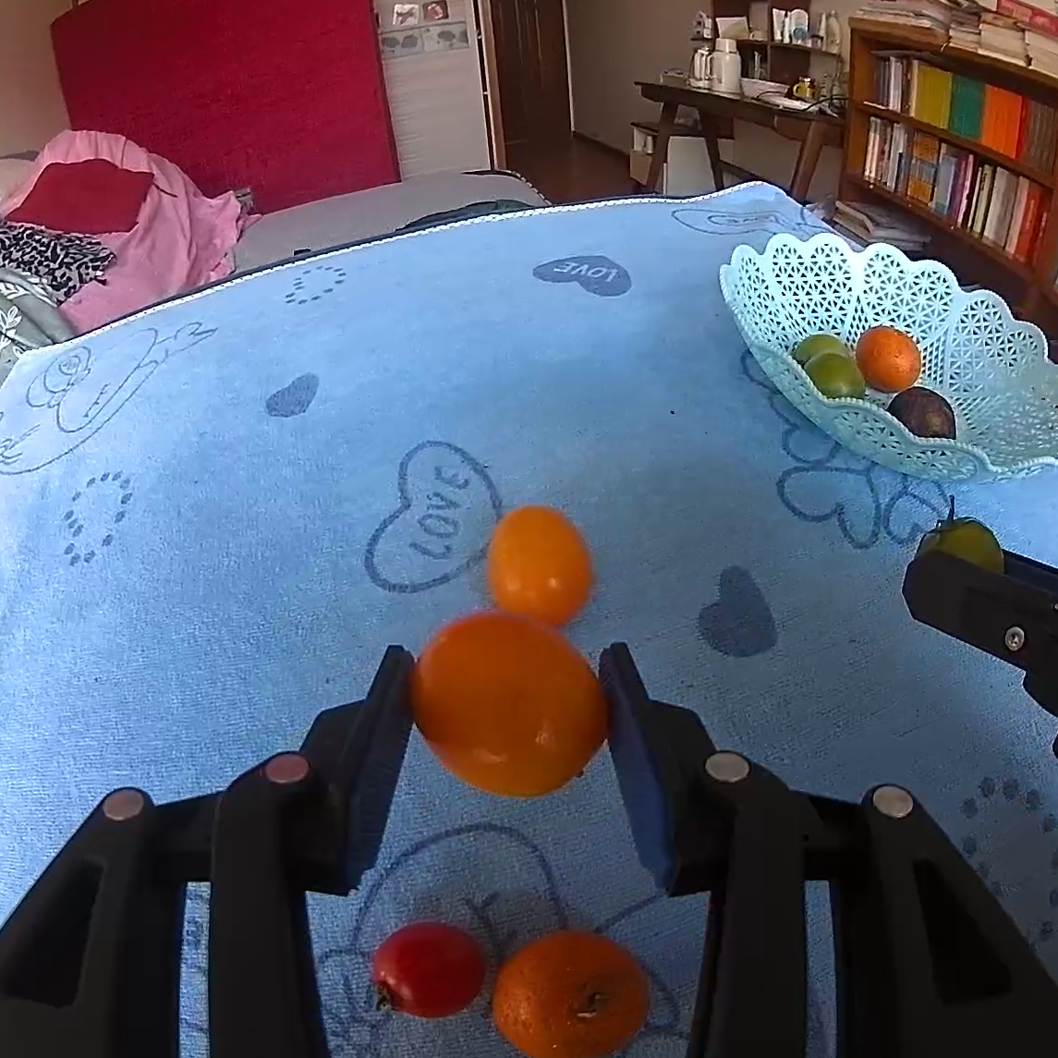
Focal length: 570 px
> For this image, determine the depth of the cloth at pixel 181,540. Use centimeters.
23.2 cm.
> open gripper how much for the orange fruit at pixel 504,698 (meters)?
Close to 0.035 m.
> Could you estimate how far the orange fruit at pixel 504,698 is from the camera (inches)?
The camera is 4.0 in from the orange fruit at pixel 504,698.
